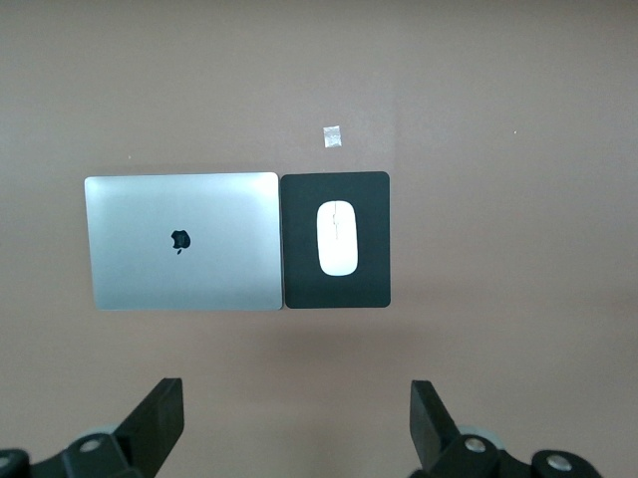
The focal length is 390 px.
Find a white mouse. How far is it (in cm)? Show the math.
Location: (335, 214)
Endpoints: (335, 201), (339, 275)
Size in the image = sqrt((339 - 335)^2 + (275 - 201)^2) = 74 px
Physical size: about 11.2 cm
Distance from the camera = focal length * physical size / size in the image = 390 * 11.2 / 74 = 59.0 cm
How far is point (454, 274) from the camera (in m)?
0.584
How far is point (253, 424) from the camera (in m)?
0.631
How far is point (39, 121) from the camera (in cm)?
59.5
